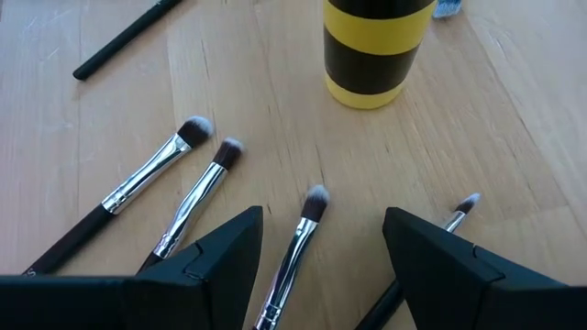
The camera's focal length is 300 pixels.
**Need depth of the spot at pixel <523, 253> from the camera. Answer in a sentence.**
The estimated depth of the spot at pixel <523, 253> from the camera is 10.2 cm.

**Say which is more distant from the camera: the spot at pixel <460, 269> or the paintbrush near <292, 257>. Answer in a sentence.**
Comparing the spot at pixel <460, 269> with the paintbrush near <292, 257>, the object at greater depth is the paintbrush near <292, 257>.

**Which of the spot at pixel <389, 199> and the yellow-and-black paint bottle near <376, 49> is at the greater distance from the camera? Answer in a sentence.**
For the spot at pixel <389, 199> versus the yellow-and-black paint bottle near <376, 49>, the deeper object is the spot at pixel <389, 199>.

